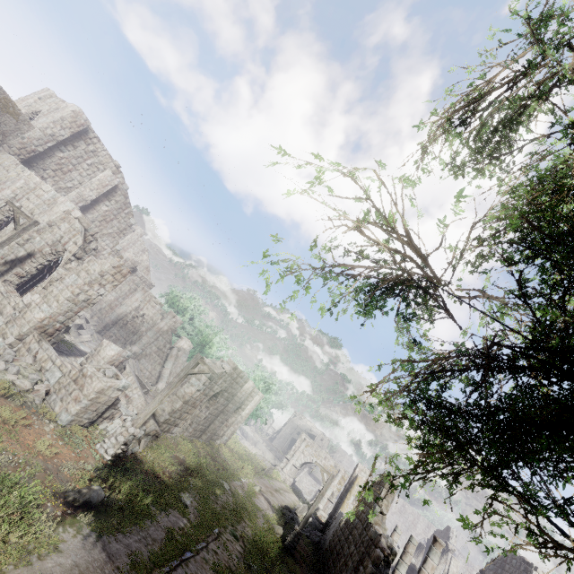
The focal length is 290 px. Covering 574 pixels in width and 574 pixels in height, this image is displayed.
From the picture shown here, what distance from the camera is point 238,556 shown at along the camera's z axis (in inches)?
456

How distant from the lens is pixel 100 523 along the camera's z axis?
7461 millimetres

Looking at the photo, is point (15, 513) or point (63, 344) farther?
point (63, 344)

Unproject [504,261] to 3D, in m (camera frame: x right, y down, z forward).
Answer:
(1.42, -0.17, 1.87)

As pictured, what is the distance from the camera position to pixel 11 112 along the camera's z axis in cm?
1909

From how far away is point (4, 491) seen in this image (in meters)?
5.62

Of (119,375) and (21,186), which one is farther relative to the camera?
(21,186)

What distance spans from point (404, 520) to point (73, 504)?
69255 mm

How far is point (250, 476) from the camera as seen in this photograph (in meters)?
25.0

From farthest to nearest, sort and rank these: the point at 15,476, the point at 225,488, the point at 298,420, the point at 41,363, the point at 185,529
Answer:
1. the point at 298,420
2. the point at 225,488
3. the point at 41,363
4. the point at 185,529
5. the point at 15,476

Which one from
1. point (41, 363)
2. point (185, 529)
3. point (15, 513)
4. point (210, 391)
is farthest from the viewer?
point (210, 391)

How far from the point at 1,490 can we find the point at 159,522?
17.8 ft

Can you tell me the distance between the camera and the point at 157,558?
7.98 m

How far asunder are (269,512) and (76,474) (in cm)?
1614

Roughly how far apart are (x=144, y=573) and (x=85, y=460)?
162 inches

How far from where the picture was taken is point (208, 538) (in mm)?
11109

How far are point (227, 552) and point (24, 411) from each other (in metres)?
9.05

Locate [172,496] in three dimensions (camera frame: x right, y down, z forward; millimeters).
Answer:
(-4535, 8306, 11383)

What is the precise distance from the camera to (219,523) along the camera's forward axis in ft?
42.3

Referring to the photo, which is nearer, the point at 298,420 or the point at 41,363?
the point at 41,363

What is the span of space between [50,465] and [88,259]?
9.04m

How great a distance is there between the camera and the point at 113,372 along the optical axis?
12.0 metres

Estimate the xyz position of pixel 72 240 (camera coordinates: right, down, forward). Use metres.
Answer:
(-11.25, -2.42, 15.03)
